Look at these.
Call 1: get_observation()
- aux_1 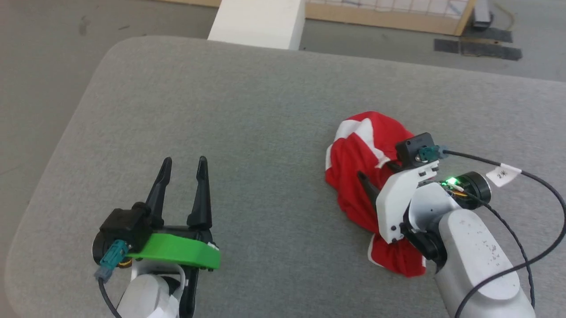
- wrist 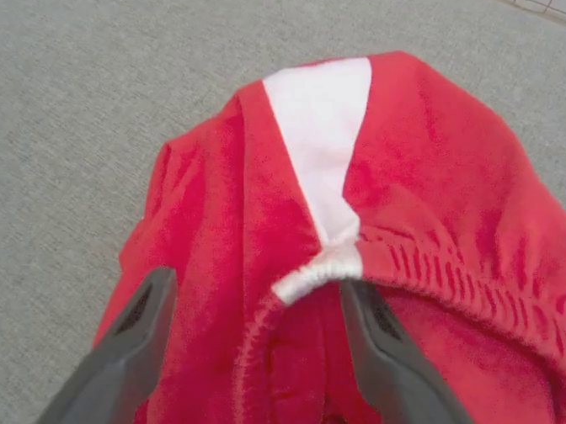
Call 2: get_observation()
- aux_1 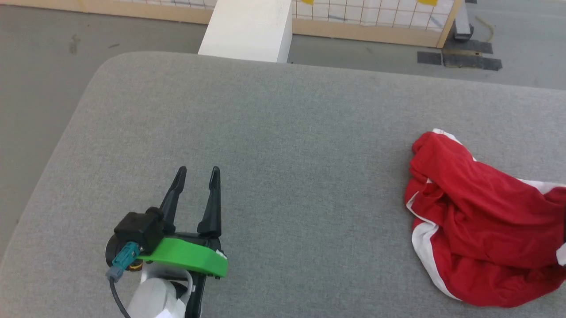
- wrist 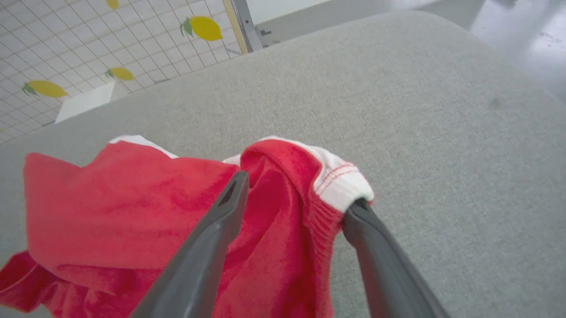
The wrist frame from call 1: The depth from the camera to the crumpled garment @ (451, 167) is 12.4 cm.
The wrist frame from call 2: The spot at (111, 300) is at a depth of 13.6 cm.
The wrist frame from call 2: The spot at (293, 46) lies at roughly 30.0 cm from the camera.
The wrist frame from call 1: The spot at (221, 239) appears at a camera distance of 11.8 cm.
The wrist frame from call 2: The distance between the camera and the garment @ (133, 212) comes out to 15.2 cm.
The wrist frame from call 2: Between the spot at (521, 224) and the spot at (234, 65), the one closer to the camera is the spot at (521, 224).
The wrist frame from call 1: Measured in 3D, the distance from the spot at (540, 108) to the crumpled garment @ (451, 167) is 12.4 cm.
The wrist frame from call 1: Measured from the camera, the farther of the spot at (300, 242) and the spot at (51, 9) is the spot at (51, 9).
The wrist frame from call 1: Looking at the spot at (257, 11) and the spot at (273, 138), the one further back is the spot at (257, 11).
